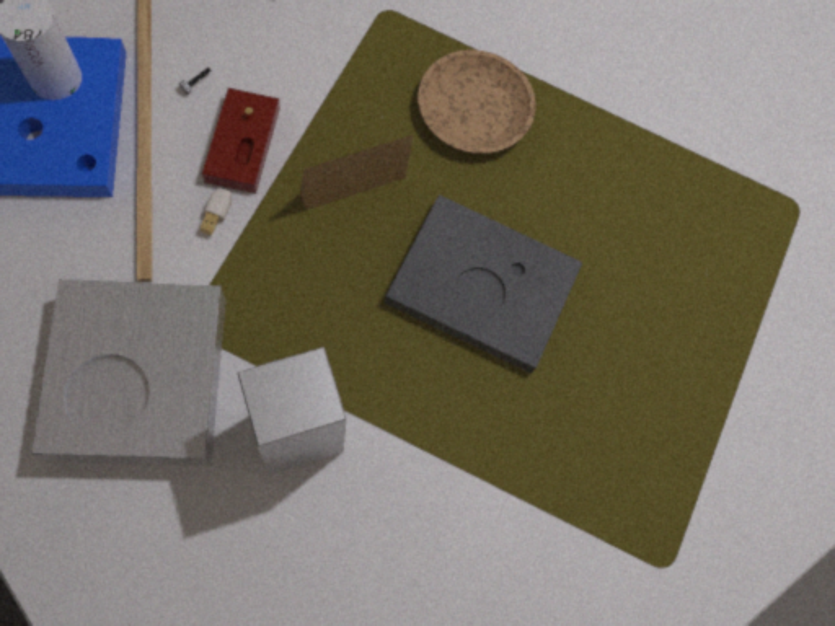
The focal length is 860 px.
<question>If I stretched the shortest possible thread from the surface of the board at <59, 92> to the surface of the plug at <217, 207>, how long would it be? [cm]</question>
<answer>6.1</answer>
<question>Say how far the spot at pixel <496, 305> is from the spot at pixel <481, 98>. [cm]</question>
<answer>15.7</answer>
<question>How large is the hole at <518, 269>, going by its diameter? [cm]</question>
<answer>1.0</answer>
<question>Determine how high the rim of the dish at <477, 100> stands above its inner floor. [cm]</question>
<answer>1.0</answer>
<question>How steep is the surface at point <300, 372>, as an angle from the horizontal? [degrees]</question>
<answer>0</answer>
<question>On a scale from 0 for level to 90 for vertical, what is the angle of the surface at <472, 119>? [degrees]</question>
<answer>0</answer>
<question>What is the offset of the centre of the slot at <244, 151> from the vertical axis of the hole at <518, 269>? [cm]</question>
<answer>19.5</answer>
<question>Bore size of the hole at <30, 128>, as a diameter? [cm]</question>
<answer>1.6</answer>
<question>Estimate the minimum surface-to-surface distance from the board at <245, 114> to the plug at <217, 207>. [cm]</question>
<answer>0.5</answer>
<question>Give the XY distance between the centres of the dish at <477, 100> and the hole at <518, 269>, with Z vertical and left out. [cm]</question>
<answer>12.7</answer>
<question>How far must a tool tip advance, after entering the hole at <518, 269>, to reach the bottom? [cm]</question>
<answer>0.4</answer>
